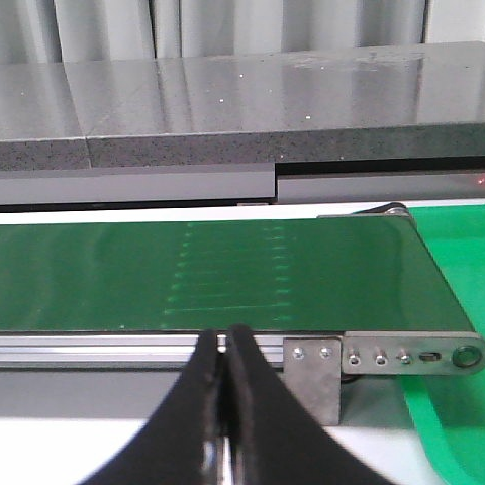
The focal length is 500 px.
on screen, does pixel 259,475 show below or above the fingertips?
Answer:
below
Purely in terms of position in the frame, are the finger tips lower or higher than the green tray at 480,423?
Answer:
higher
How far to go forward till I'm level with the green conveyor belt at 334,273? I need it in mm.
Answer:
215 millimetres
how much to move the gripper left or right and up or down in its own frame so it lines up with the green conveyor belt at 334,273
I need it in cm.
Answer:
7.5 centimetres to the right, 7.7 centimetres down
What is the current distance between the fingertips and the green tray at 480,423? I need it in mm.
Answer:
261 millimetres
